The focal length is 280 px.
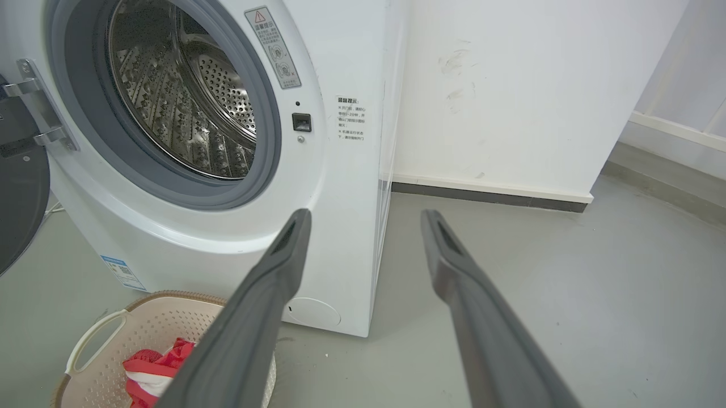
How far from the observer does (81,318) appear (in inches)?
24.66

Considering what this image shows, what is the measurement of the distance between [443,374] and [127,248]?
2.263 feet

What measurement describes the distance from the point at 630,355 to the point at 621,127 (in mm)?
611

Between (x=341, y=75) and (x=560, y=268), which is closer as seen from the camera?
(x=341, y=75)

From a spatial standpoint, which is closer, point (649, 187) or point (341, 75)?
point (341, 75)

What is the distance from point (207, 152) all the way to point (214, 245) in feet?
0.932

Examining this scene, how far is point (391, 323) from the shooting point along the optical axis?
639 millimetres

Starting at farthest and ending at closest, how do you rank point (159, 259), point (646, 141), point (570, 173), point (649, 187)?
point (646, 141), point (649, 187), point (570, 173), point (159, 259)

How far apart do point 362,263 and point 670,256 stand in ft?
3.313

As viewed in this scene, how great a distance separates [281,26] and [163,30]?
1.549ft

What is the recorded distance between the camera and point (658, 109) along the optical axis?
3.548ft

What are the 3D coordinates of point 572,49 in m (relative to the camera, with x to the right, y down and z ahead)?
(0.549, -0.391, 0.699)

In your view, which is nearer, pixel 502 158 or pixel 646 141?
pixel 502 158

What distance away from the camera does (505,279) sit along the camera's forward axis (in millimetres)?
738

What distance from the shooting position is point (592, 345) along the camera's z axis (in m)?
0.593

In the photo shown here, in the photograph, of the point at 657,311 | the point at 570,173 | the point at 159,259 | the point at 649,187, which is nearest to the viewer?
the point at 159,259

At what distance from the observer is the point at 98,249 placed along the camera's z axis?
1.888ft

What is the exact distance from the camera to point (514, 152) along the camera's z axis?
887 mm

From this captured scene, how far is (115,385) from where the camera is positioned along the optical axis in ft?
1.521

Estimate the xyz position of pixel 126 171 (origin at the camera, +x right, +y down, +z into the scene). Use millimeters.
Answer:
(-389, -45, 450)

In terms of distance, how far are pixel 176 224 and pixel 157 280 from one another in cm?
20.7

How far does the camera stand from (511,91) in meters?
0.787

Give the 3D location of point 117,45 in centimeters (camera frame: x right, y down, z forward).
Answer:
(-39.8, -25.2, 43.5)
